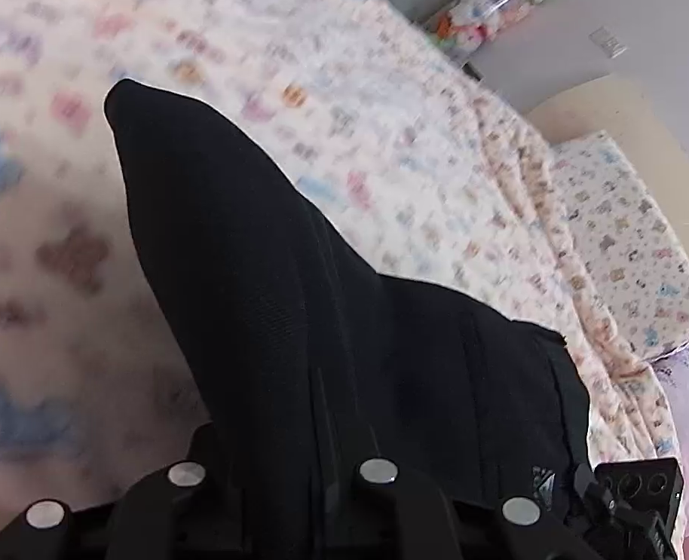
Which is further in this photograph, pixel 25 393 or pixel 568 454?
pixel 568 454

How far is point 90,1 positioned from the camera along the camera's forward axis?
0.858 ft

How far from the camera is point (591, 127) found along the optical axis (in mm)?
1310

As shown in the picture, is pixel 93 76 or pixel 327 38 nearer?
pixel 93 76

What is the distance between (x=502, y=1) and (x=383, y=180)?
5.743ft

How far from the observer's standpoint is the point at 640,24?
1.358m

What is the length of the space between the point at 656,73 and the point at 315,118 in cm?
158.6

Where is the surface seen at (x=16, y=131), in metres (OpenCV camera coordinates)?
(-0.165, -0.076, 0.182)

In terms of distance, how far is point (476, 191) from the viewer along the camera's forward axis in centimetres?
77.1

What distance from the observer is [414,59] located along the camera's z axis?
94.6cm

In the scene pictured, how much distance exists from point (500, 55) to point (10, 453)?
84.09 inches

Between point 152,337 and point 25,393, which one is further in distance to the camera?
point 152,337

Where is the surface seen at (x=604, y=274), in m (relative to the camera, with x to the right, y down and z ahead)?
(0.634, -0.009, 0.997)

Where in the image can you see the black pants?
[286,305]

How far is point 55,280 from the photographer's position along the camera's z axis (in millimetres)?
173

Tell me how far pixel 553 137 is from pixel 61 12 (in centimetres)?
146.0

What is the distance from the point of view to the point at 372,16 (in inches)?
35.28

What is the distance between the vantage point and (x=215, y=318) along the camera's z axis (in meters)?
0.112
